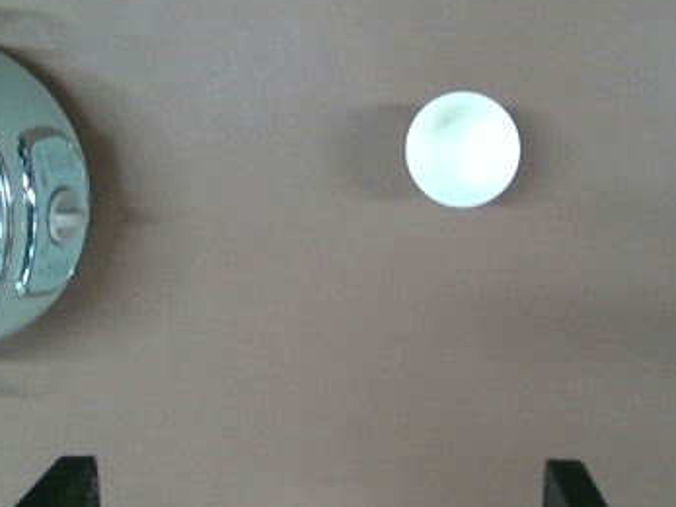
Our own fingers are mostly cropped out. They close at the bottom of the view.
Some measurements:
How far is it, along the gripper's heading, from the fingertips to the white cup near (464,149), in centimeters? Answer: 37.6cm
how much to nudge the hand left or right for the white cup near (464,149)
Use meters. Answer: 0.077m to the right
